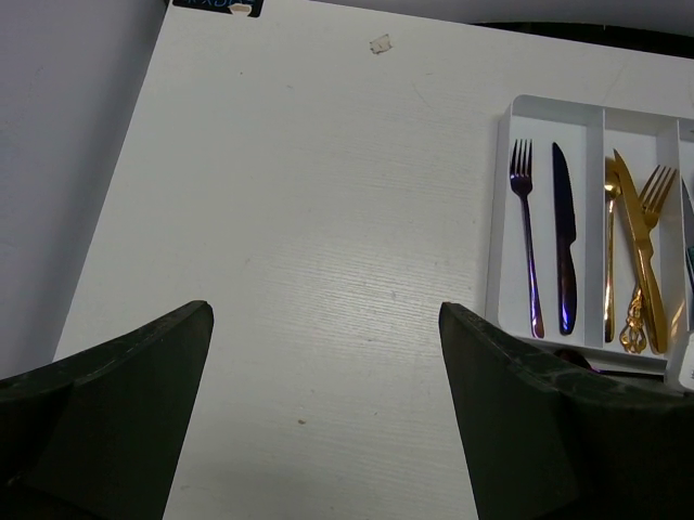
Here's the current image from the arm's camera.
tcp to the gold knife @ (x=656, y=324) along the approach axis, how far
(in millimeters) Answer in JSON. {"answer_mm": 142}
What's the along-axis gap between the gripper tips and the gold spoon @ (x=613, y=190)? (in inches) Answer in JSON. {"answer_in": 10.7}
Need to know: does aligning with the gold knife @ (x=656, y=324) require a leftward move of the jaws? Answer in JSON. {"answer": false}
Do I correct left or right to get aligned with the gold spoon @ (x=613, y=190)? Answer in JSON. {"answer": "right"}
